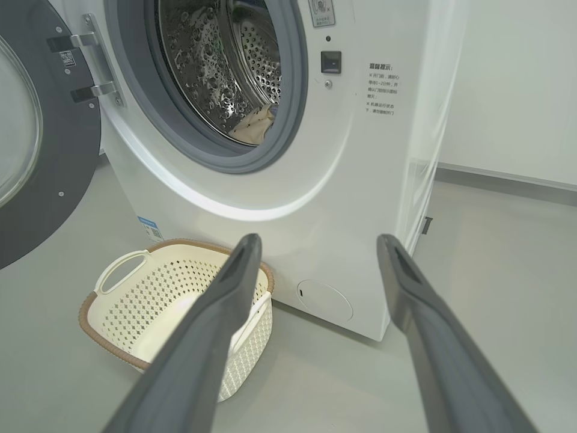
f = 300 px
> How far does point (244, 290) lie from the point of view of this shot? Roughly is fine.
9 cm
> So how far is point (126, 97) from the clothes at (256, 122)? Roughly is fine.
22 cm
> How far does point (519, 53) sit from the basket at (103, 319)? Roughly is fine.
106 cm
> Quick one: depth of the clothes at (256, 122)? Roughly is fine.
58 cm
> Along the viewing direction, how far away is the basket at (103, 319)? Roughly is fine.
51 cm
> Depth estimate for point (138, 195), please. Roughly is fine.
65 cm
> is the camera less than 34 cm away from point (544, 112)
no
